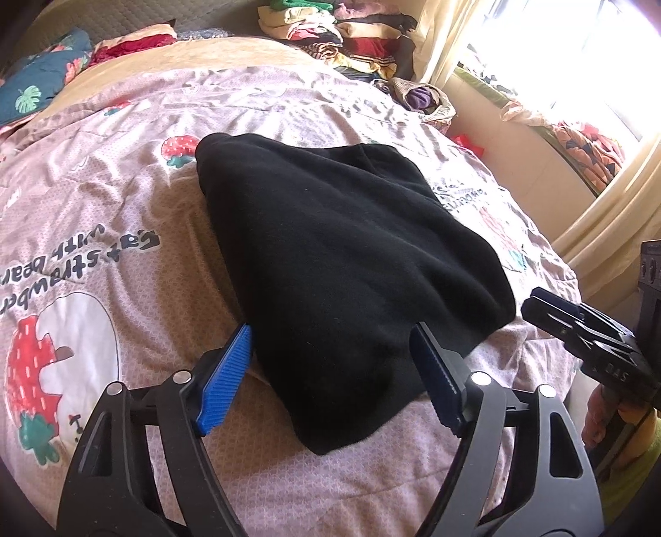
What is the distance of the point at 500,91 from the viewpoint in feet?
3.55

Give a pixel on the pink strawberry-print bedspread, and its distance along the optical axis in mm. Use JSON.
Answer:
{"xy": [124, 215], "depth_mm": 168}

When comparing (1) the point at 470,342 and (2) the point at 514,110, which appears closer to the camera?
(1) the point at 470,342

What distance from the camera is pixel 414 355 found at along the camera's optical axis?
108 millimetres

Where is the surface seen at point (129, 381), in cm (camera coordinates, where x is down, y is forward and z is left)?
(7.3, 10.8, 12.4)

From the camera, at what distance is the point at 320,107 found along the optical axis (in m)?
0.40

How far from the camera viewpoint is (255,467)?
10.3 cm

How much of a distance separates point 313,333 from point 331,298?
1.9 centimetres

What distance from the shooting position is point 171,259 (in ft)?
0.53

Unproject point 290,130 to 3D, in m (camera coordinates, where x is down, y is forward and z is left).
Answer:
(-0.187, 0.321, 0.056)

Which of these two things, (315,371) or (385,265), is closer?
(315,371)

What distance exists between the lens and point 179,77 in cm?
34.1

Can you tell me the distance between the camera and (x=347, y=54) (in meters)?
1.17

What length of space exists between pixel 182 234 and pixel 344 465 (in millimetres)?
197

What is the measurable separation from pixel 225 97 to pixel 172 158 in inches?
8.40

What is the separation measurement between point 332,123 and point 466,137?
4.819 ft

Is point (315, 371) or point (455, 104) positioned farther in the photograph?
point (455, 104)

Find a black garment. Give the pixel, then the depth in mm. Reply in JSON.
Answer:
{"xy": [343, 264], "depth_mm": 132}

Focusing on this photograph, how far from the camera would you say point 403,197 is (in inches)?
7.37
